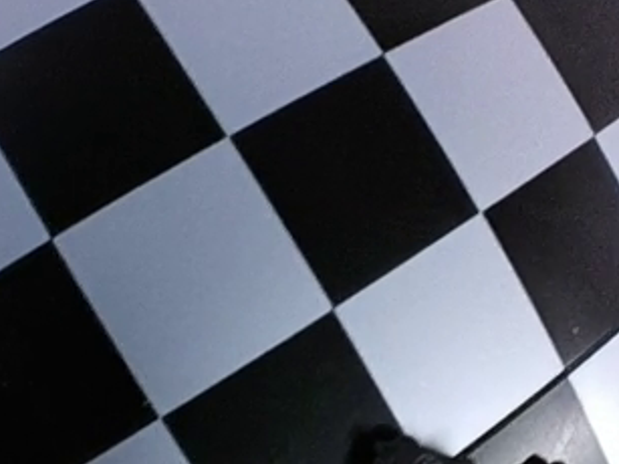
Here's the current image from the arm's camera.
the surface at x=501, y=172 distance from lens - 12.3 centimeters.
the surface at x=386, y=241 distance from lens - 11.5 centimeters.
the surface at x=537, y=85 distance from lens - 12.9 centimeters.
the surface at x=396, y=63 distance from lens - 12.1 centimeters.
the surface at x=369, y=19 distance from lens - 12.2 centimeters.
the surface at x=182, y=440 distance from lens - 10.2 centimeters.
